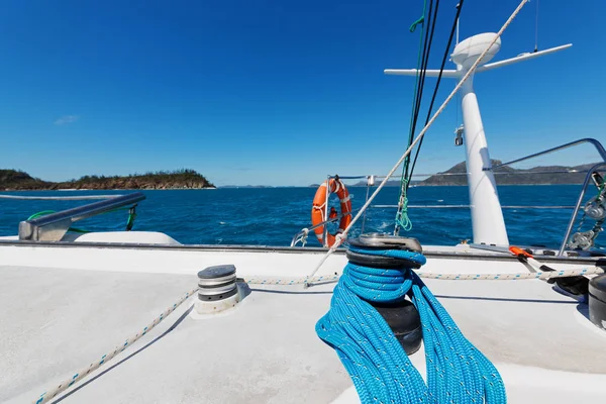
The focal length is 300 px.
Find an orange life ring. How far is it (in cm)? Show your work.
Location: (322, 210)
Edge pixels: (324, 245), (335, 178)
Span in the image = sqrt((335 - 324)^2 + (245 - 178)^2) = 68 px
Physical span: about 75.8 cm
Distance = focal length * physical span / span in the image = 300 * 75.8 / 68 = 334.4 cm
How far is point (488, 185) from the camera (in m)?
2.555
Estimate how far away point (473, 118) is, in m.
2.636
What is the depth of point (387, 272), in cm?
105.7
